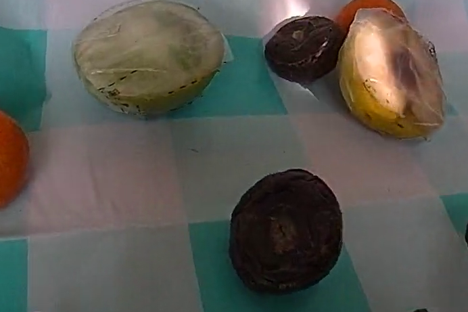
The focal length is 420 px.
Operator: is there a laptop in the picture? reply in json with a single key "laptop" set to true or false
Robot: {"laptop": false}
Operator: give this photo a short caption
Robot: assorted fruit on a checkered tablecloth
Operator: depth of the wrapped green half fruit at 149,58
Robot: From the lens, the wrapped green half fruit at 149,58 is about 15.5 centimetres away.
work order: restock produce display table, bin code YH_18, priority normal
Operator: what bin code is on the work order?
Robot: the bin code is YH_18.
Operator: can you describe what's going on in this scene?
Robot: several pieces of what looks like fruit are laid out on a teal and white checkered cloth. two look like cut halves covered in clear plastic, two are dark brown and wrinkled, and bits of orange round things show at the edges.
